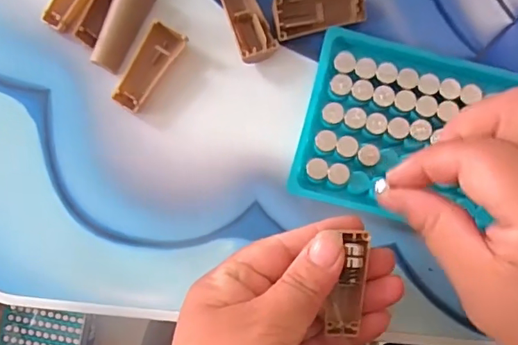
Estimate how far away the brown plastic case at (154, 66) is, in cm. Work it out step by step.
Edge pixels: (172, 29), (127, 108)
Physical size ≈ 5.0 cm
Apparent size = √((172 − 127)² + (108 − 29)²) = 91 px
Focal length ≈ 500 px
Distance = focal length × physical size / apparent size = 500 × 5.0 / 91 = 27.5 cm
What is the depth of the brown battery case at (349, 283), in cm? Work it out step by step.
Edge pixels: (352, 231), (340, 336)
Physical size ≈ 4.9 cm
Apparent size = √((352 − 340)² + (336 − 231)²) = 106 px
Distance = focal length × physical size / apparent size = 500 × 4.9 / 106 = 23.1 cm
